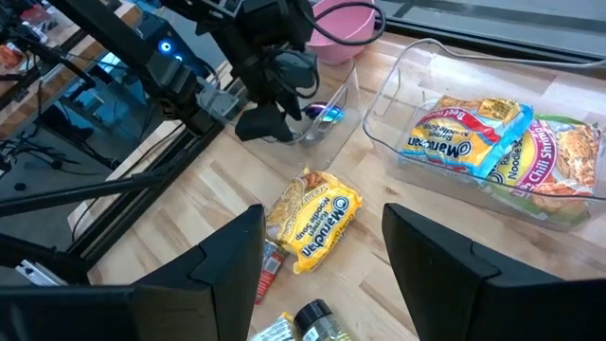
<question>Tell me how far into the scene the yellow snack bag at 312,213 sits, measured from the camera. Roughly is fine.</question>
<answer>406 mm.</answer>
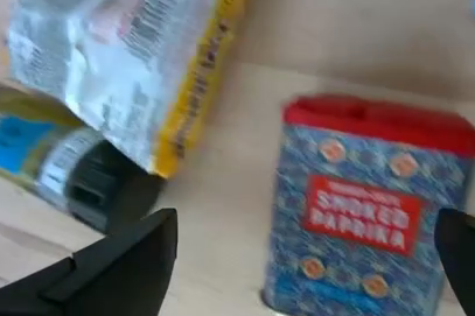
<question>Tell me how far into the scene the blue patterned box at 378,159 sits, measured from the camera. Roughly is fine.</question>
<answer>118 mm.</answer>
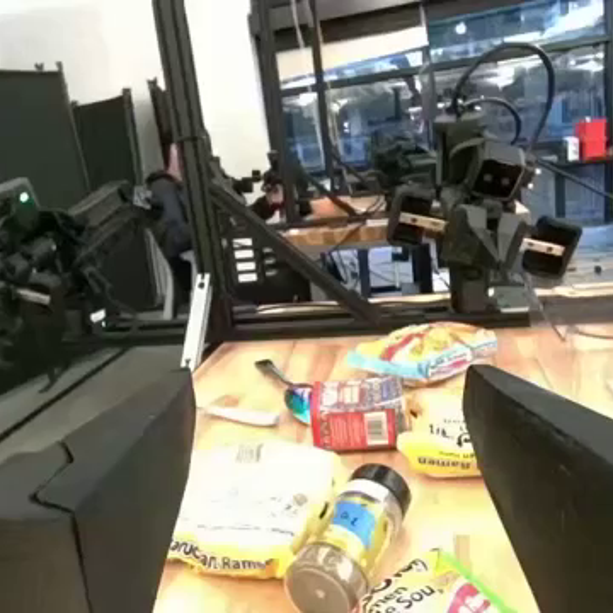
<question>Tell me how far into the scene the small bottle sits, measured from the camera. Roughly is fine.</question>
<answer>295 mm.</answer>
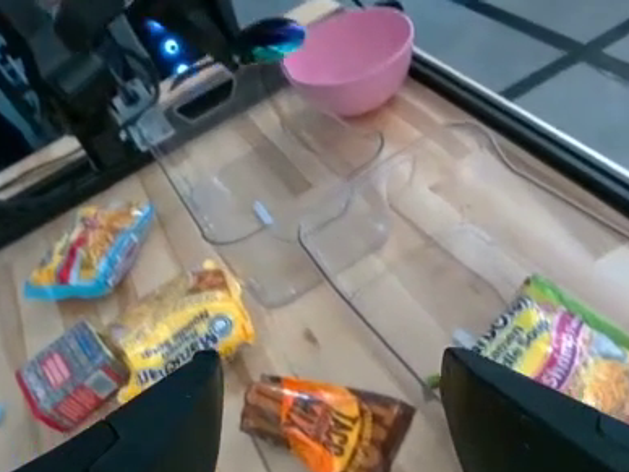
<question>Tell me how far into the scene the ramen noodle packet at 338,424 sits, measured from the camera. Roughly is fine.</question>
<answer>390 mm.</answer>
